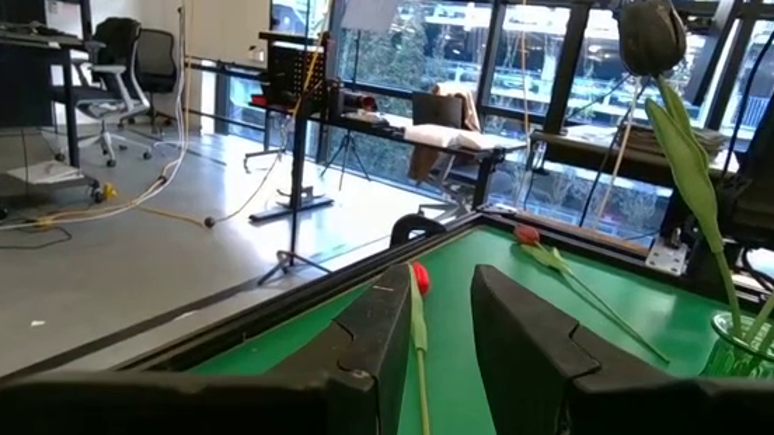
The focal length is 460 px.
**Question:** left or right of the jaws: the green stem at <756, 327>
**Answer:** right

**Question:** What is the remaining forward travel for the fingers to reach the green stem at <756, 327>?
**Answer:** about 13.9 centimeters

